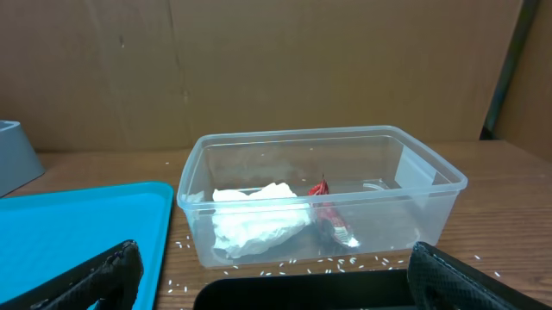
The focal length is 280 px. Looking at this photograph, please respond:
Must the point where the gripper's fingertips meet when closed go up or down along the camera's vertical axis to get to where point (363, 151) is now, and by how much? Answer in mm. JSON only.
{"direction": "up", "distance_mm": 38}

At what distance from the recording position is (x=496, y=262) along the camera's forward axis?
1.046 feet

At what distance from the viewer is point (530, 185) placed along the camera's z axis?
462mm

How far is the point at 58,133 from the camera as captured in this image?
61.3 centimetres

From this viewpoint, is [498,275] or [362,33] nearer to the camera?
[498,275]

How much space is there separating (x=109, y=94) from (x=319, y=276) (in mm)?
550

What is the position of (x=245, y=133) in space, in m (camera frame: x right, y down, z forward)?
(-0.044, -0.031, 0.434)

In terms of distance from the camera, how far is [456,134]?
62.9 centimetres

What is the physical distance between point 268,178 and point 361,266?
20.6 centimetres

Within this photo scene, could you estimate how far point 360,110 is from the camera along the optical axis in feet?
1.97

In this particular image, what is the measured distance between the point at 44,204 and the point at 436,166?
57.5 cm

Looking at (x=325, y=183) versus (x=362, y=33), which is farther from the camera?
(x=362, y=33)

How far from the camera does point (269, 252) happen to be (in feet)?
1.06

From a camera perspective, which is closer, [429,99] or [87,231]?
[87,231]

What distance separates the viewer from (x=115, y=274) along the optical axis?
8.0 cm

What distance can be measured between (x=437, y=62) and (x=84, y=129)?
2.490ft

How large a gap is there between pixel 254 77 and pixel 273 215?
1.147 ft

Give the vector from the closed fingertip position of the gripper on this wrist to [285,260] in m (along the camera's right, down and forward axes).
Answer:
(0.014, 0.091, 0.235)

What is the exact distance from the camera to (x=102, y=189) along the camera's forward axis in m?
0.45

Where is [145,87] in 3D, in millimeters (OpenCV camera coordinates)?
(-262, -136, 569)

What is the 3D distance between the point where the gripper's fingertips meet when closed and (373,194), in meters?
0.21

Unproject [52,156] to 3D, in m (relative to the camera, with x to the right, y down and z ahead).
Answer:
(-0.489, 0.005, 0.612)

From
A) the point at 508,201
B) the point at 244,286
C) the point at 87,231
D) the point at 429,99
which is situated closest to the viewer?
the point at 244,286

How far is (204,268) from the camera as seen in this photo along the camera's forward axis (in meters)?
0.32

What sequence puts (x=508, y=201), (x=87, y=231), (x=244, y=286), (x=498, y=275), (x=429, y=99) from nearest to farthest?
(x=244, y=286), (x=498, y=275), (x=87, y=231), (x=508, y=201), (x=429, y=99)

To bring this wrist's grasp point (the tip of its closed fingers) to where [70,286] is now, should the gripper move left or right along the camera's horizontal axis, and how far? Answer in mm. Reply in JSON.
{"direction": "left", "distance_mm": 47}

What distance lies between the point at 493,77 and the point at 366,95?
263mm
